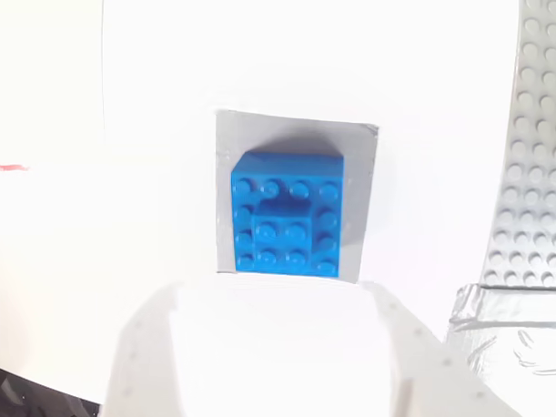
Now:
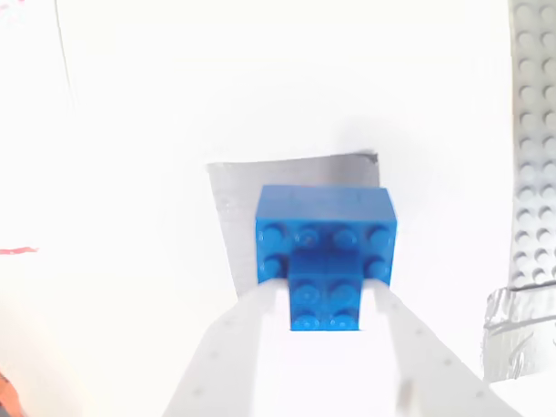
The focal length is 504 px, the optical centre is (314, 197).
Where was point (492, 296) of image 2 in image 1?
[463, 290]
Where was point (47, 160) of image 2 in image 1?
[62, 81]
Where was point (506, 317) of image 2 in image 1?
[473, 314]
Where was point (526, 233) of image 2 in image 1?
[504, 232]
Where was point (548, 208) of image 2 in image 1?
[528, 212]
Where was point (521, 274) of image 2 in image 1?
[494, 273]
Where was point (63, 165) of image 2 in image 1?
[77, 88]
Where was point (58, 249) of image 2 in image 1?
[51, 172]
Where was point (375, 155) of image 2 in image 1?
[376, 128]
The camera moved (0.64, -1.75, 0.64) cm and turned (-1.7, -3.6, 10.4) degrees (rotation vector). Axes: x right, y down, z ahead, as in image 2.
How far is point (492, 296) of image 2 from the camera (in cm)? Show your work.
Match in image 1: (463, 290)
Lens distortion: too large to triangulate
Depth by eye ~ 16.3 cm
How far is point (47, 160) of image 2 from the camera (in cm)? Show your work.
Match in image 1: (62, 81)
Lens distortion: too large to triangulate
Depth by eye ~ 15.3 cm
